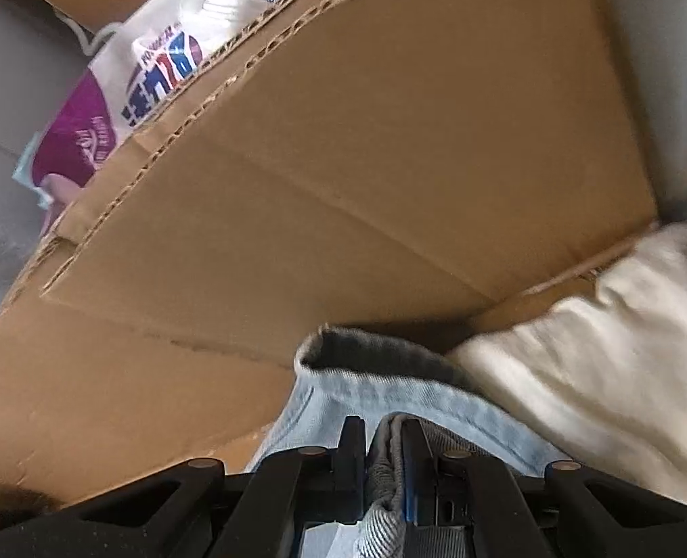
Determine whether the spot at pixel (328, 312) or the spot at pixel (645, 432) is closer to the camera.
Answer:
the spot at pixel (645, 432)
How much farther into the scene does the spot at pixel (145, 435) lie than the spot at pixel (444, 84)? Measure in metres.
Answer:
around 0.233 metres
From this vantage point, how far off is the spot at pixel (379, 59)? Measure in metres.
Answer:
around 0.132 metres
